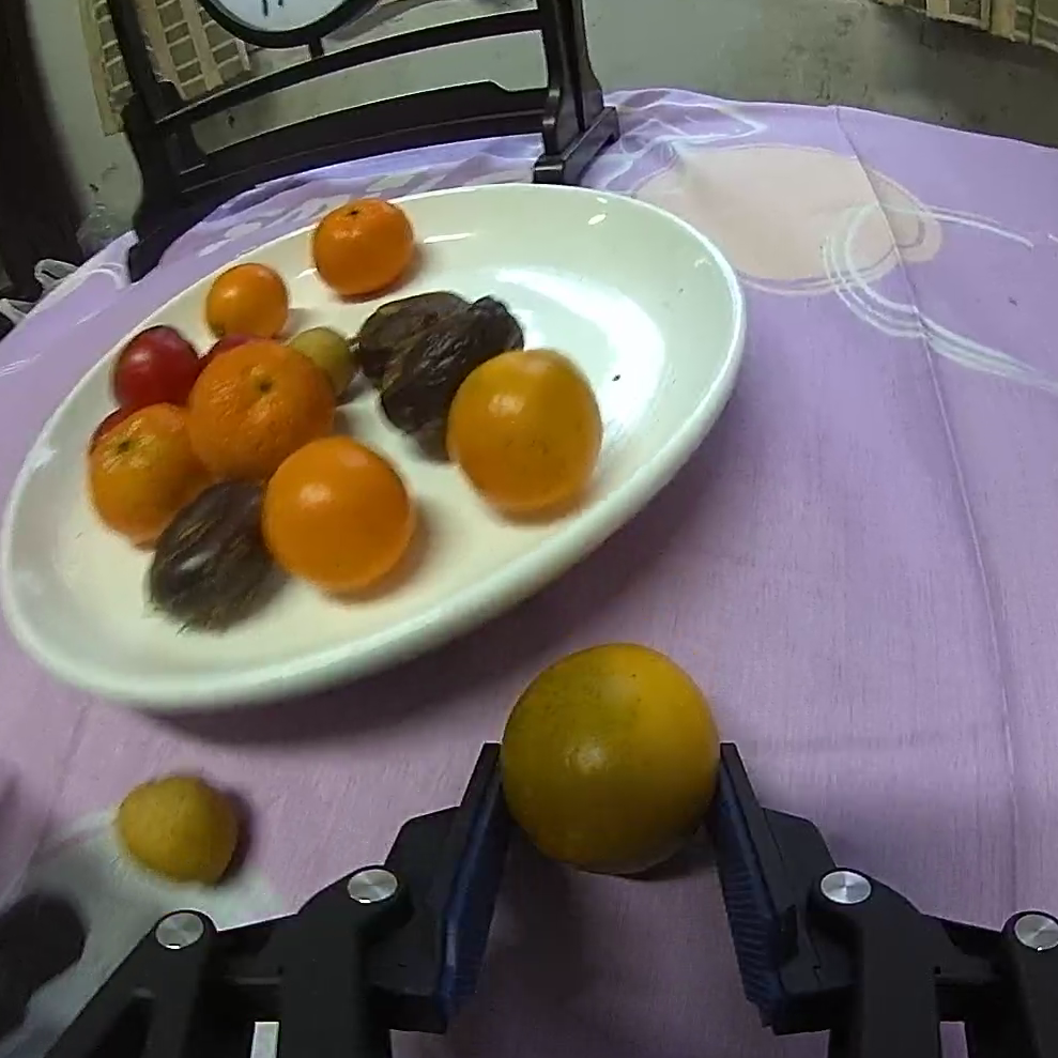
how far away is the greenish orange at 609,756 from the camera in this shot Roughly 9.7 cm
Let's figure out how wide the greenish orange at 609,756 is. Roughly 3.6 cm
